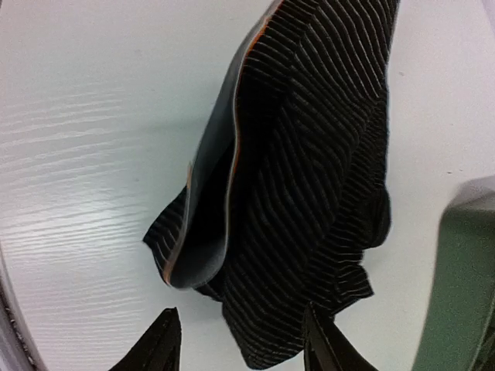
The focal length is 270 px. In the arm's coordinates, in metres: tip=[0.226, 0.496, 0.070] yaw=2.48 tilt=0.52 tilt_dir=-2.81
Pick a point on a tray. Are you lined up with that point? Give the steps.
Tray: at (457, 293)
Spot straight below the gripper: (210, 272)
Error right in the picture ~ 0.235 m
Error up in the picture ~ -0.063 m
Picture right, in the arm's axes = (cos(yaw), sin(yaw)) = (cos(2.48), sin(2.48)) = (-0.789, 0.614)
Picture up, in the arm's axes = (-sin(yaw), cos(yaw)) = (-0.614, -0.789)
Move = error right * picture right + error up * picture up = 0.235 * (-0.789, 0.614) + (-0.063) * (-0.614, -0.789) = (-0.147, 0.194) m
Goal = tip + move = (0.226, 0.496) + (-0.147, 0.194) = (0.079, 0.690) m
Length of the move = sqrt((-0.147)**2 + 0.194**2) = 0.243 m
Lined up (within 0.02 m)? 0.243 >= 0.02, so no
